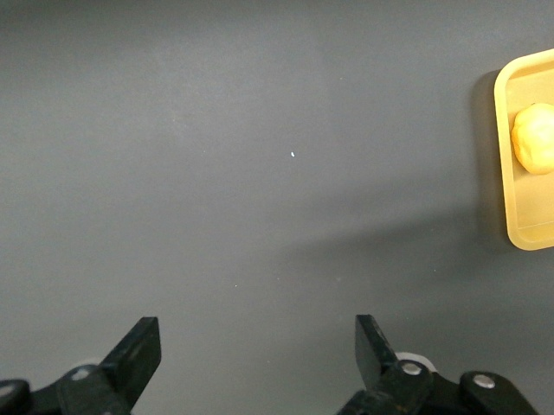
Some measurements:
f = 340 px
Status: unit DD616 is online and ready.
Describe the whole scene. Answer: A mostly empty grey surface is seen with a yellow tray partly in view at the right edge, holding a lumpy yellow object. Two black gripper fingers reach in from the bottom of the photo, and soft shadows fall across the surface.
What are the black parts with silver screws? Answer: They are the fingers of the gripper.
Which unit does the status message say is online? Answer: DD616
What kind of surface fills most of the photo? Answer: It is a plain, smooth grey surface.
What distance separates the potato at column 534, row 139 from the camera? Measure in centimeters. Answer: 42.4 centimetres
